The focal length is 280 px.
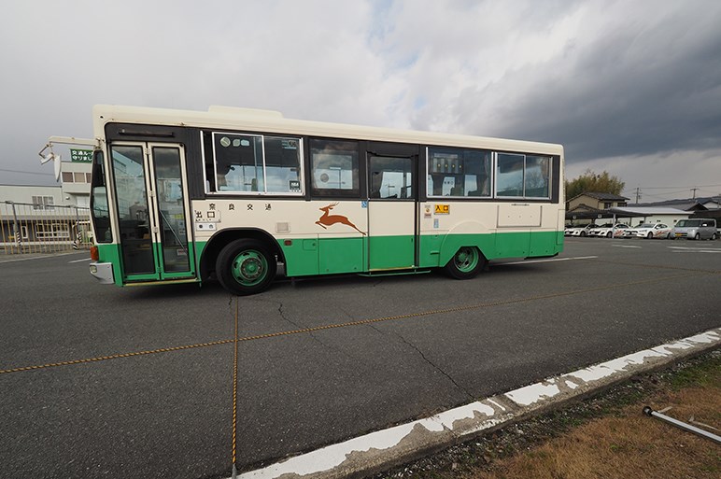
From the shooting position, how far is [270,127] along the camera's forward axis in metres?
5.29

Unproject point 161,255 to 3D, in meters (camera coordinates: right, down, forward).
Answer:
(-3.55, 0.28, 5.06)

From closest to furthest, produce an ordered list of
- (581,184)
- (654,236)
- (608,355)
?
(608,355) < (654,236) < (581,184)

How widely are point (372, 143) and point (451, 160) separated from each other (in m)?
1.93

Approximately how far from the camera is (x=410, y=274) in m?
7.18

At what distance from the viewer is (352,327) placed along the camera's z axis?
13.1 ft

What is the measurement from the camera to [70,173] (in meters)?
36.2

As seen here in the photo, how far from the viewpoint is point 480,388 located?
252cm

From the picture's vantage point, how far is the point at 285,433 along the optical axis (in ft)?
6.63

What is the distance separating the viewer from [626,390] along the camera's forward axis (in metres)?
2.52

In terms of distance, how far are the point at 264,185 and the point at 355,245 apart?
2.14 meters

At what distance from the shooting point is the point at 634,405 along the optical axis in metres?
2.31

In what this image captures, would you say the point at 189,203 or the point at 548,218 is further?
the point at 548,218

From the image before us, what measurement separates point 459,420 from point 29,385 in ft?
12.6

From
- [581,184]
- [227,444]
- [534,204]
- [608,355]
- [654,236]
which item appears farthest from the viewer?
[581,184]

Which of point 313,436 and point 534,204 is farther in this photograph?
point 534,204

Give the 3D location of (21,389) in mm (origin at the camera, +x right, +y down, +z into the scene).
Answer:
(-3079, 1364, 2578)

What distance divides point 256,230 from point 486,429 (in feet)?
15.4

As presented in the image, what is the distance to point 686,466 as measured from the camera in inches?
67.6

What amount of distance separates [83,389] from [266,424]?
186 centimetres

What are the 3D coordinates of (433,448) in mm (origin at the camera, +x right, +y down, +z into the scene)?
(482, 1376, 1869)

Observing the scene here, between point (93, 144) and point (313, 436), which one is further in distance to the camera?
point (93, 144)

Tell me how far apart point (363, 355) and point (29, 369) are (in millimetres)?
3467
